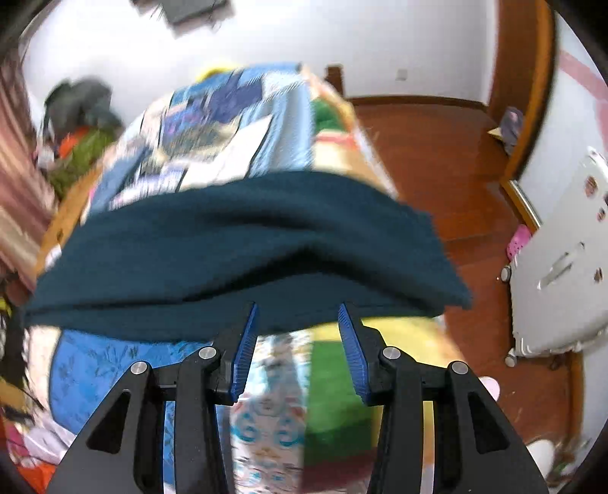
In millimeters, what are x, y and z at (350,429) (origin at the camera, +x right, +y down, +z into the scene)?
(30, 99, 102)

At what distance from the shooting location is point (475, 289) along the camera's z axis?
666 mm

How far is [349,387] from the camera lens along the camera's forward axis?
11.8 cm

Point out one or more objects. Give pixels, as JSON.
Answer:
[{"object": "white panel", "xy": [562, 266]}]

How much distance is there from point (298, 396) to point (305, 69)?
2.822 feet

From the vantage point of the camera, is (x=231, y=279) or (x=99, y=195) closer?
(x=231, y=279)

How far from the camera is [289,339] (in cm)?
15.0

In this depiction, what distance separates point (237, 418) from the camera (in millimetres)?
114

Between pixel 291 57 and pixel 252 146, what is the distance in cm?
129.2

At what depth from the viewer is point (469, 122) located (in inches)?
47.37

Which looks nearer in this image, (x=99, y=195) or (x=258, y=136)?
(x=258, y=136)

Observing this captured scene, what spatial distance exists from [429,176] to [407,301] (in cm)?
105.6

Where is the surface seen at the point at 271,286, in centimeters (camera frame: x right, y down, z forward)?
(-2.0, 2.7, 18.1)

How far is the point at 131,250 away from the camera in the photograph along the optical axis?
0.741 ft

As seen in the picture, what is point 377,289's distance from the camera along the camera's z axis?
0.574 ft

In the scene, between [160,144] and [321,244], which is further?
[160,144]

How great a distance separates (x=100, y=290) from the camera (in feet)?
0.59

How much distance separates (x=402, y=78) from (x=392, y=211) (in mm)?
1686
